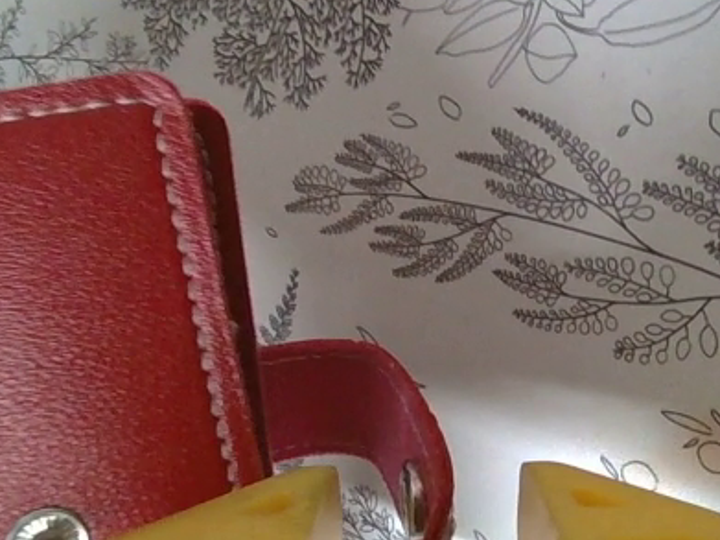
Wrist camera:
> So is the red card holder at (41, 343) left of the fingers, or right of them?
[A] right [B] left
B
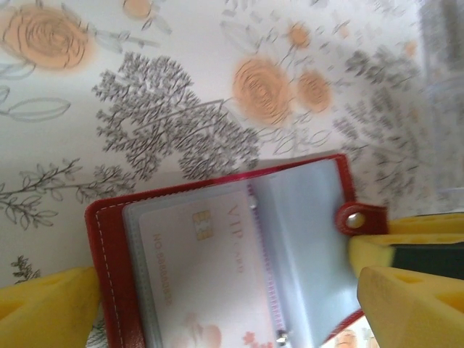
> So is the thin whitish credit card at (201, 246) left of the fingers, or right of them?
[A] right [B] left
B
